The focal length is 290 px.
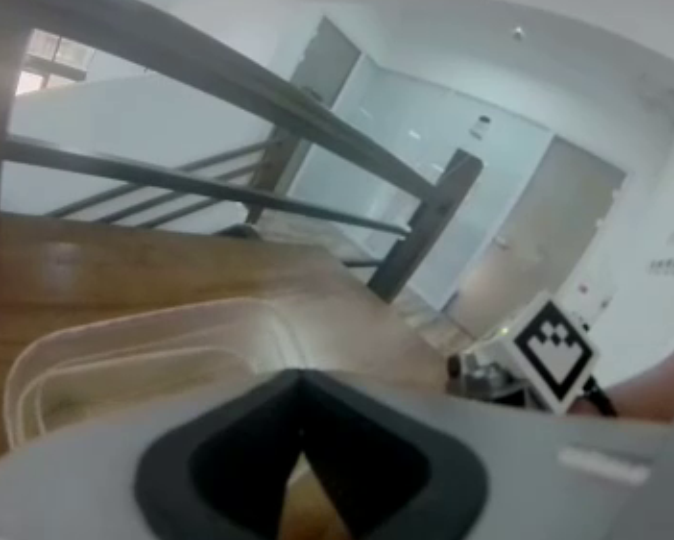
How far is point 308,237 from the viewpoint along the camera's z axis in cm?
359.1

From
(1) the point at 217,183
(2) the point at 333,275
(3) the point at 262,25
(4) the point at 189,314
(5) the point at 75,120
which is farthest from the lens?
(3) the point at 262,25

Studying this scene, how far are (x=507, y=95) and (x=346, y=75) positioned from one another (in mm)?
2355

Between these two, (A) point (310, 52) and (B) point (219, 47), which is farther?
(A) point (310, 52)

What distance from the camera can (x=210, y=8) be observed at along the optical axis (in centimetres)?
319.1

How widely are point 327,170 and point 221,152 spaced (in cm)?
249.2

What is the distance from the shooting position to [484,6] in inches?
58.26

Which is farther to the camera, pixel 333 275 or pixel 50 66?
pixel 50 66

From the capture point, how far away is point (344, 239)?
14.258 ft

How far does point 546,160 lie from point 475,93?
1.285 metres

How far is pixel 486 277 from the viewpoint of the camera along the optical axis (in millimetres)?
3840

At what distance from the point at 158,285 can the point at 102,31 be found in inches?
15.07

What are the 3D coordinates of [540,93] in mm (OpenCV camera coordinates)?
(2693, -2138, 3005)

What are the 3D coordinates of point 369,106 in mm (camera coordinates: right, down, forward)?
(587, -2599, 4259)

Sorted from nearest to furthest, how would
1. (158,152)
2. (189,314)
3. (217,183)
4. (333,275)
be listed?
(189,314)
(217,183)
(333,275)
(158,152)

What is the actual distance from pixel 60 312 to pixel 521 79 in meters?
4.636

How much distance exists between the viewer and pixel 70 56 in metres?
3.131

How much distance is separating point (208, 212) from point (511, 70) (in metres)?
4.146

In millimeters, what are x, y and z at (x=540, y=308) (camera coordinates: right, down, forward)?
(152, 31, 202)

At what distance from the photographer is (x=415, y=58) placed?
361.9cm

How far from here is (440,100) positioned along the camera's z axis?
3744 millimetres

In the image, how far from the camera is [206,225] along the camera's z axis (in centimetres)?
263.6

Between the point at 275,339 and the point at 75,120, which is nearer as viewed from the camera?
the point at 275,339
